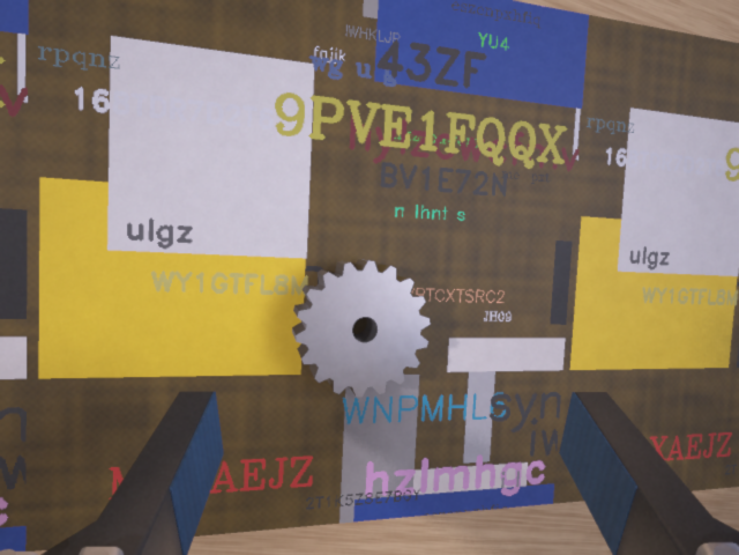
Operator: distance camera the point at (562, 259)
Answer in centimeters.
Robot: 20.4 cm
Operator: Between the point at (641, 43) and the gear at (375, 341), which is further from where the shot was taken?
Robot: the point at (641, 43)
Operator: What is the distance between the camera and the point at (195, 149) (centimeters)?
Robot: 16.7 cm
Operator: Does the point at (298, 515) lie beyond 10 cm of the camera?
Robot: yes
